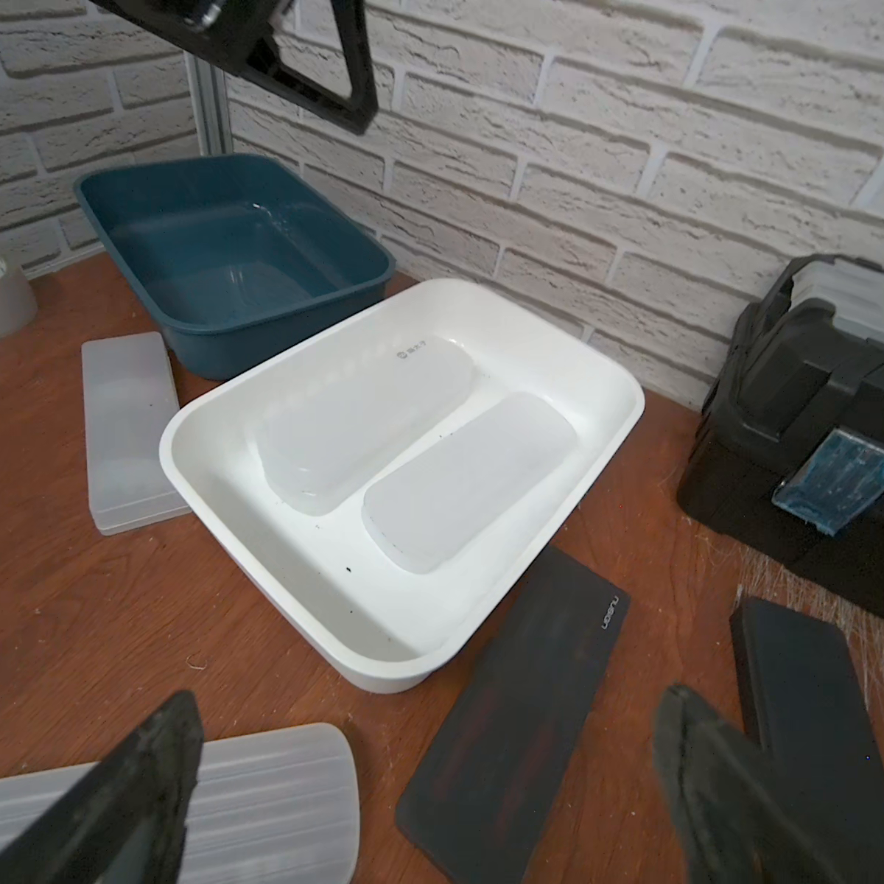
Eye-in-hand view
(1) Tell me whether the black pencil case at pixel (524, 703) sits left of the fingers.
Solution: No.
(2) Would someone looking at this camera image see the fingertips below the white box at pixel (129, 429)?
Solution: Yes.
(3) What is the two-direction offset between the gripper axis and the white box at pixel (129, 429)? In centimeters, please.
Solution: Left by 24.7 centimetres / down by 8.7 centimetres.
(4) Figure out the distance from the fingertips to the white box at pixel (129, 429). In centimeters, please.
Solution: 39.4 centimetres.
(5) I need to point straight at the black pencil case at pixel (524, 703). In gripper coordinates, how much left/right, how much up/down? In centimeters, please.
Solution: Right by 5.4 centimetres / down by 18.2 centimetres.
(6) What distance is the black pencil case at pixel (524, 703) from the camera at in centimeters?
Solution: 30.0 centimetres.
